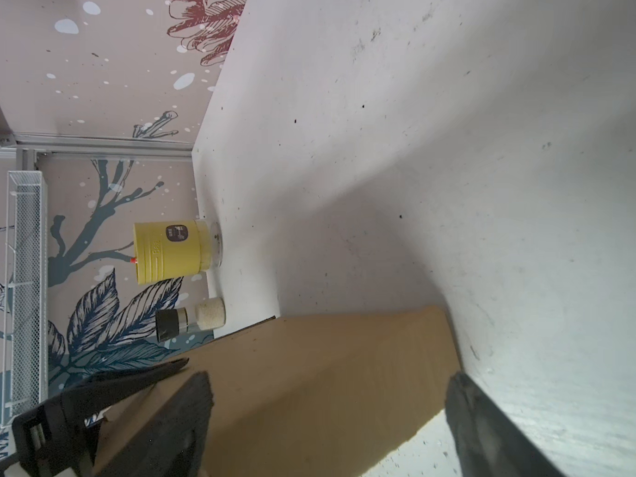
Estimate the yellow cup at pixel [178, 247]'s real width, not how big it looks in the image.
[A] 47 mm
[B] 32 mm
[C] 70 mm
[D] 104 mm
[D]
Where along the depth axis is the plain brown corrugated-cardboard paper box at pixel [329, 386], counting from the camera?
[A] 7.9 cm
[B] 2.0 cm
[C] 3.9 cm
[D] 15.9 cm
[D]
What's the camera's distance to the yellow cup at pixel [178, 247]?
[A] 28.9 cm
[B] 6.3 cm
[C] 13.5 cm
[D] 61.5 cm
[D]
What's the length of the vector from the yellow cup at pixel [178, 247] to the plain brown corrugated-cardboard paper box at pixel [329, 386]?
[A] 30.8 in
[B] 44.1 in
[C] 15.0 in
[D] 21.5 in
[D]
